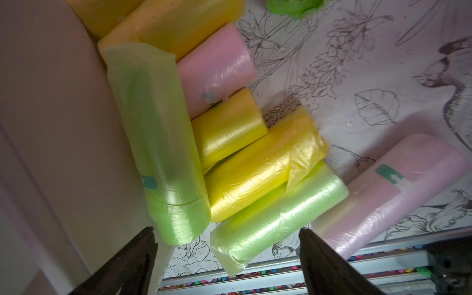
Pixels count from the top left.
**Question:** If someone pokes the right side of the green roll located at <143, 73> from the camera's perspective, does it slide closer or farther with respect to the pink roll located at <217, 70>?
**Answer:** Farther

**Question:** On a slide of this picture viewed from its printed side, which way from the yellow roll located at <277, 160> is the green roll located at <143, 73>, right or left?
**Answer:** Left

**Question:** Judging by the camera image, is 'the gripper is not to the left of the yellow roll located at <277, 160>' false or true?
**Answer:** False

